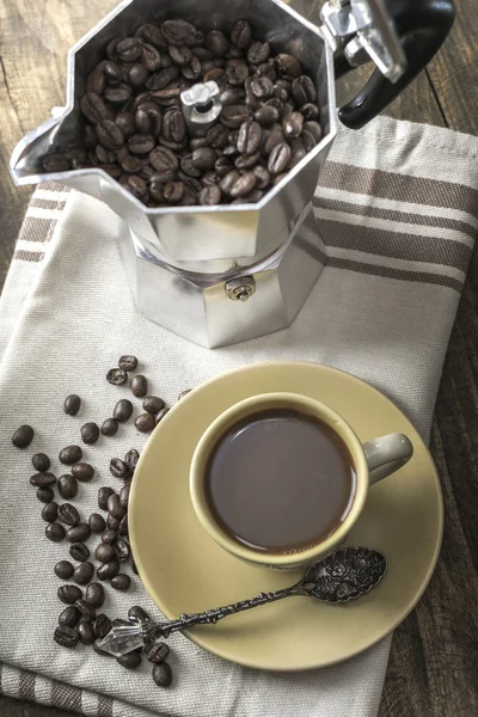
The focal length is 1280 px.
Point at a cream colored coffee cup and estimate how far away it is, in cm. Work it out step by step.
Position in the image: (362, 460)
Endpoints: (192, 494), (412, 451)
Size in the image = sqrt((412 - 192)**2 + (494 - 451)**2) = 224 px
True size ~ 8.8 cm
Depth = focal length * true size / size in the image = 1280 * 8.8 / 224 = 50.3 cm
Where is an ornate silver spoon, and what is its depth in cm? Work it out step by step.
Position in the image: (314, 583)
Endpoints: (99, 645), (386, 562)
Size in the image = sqrt((386 - 99)**2 + (645 - 562)**2) = 299 px
True size ~ 12.4 cm
Depth = focal length * true size / size in the image = 1280 * 12.4 / 299 = 53.1 cm
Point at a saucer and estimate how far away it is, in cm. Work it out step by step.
Position in the image: (232, 580)
Endpoints: (129, 518), (440, 541)
Size in the image = sqrt((440 - 129)**2 + (541 - 518)**2) = 312 px
True size ~ 13.1 cm
Depth = focal length * true size / size in the image = 1280 * 13.1 / 312 = 53.7 cm
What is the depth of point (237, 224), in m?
0.49
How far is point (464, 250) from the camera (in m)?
0.61
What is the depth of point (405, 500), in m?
0.54
